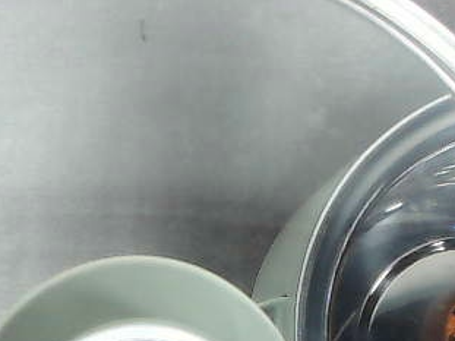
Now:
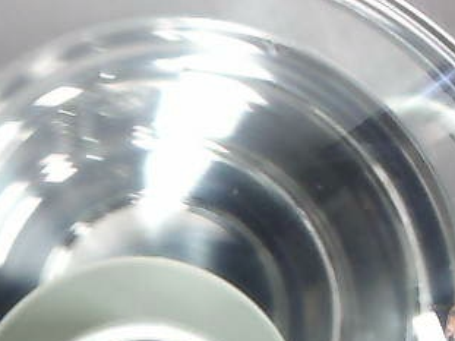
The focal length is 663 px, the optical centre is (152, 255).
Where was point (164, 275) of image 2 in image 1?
moved
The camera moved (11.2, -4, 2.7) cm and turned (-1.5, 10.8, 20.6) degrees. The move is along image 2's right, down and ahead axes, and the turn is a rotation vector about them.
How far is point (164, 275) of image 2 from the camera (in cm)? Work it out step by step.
Same point in image 1: it moved, so can't triangulate
Depth ~ 11.2 cm
